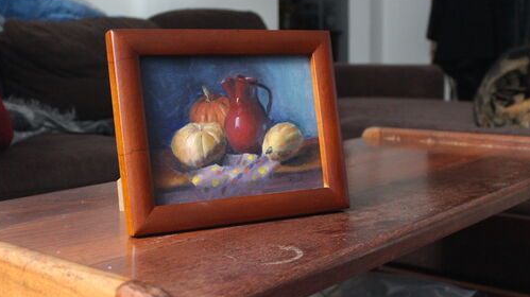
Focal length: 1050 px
(1) Is the framed painting at x=223, y=126 more than 300 mm in width? Yes or no?
Solution: No.
